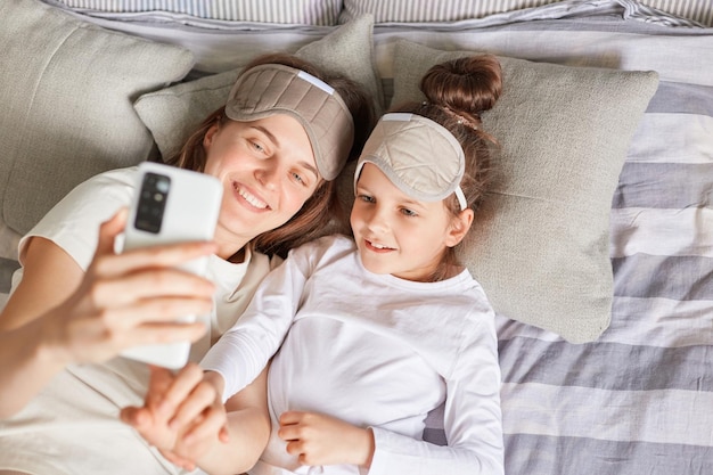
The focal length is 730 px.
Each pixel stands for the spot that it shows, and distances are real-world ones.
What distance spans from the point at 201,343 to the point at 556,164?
0.81 meters

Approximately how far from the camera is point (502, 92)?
1560mm

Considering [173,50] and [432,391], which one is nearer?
[432,391]

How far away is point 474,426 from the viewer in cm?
135

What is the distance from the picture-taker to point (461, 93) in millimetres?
1501

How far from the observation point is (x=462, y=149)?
1.45 metres

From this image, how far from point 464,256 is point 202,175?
79cm

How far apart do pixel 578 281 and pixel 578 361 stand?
18cm

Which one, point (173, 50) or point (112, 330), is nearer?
point (112, 330)

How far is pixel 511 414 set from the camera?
4.92ft

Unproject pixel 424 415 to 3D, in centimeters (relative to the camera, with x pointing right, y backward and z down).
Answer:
(13, -144, 35)

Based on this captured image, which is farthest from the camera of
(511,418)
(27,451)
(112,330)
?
(511,418)

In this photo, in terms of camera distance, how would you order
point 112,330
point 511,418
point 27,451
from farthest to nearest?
point 511,418, point 27,451, point 112,330

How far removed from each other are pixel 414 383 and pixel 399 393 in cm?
4

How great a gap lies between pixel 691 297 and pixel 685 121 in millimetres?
405

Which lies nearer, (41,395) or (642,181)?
(41,395)

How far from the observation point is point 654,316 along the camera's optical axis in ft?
5.08

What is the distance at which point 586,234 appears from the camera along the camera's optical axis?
1510 millimetres

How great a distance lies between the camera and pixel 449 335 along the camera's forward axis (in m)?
1.42

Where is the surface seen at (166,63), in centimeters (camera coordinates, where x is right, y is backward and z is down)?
(-45, -172, -41)

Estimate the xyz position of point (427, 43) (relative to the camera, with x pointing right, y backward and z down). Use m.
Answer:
(0.17, -1.77, -0.47)

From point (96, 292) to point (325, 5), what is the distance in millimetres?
1282

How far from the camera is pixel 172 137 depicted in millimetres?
1672
